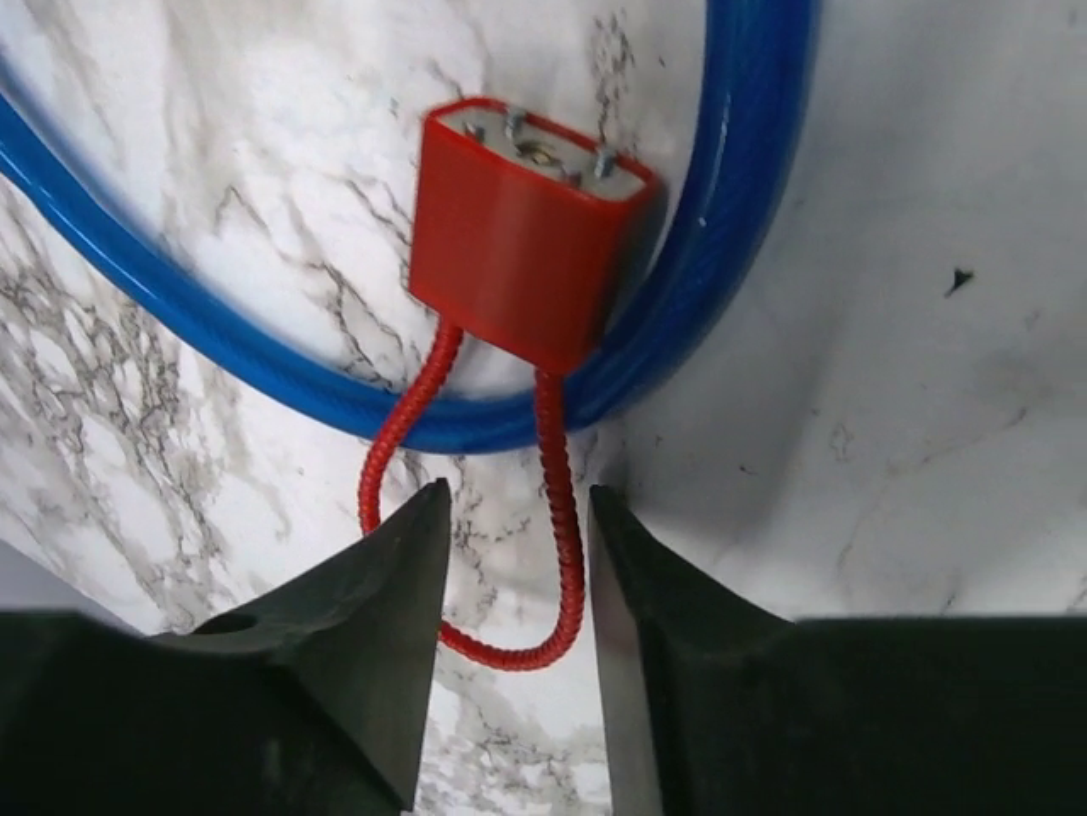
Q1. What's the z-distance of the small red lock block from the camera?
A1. 0.091m

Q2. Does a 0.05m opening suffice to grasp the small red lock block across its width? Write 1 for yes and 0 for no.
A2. 1

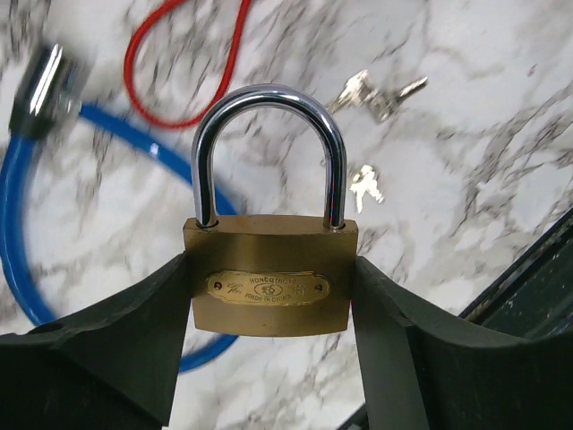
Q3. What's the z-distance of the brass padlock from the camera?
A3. 0.131m

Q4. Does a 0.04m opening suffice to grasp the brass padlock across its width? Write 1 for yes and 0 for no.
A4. 0

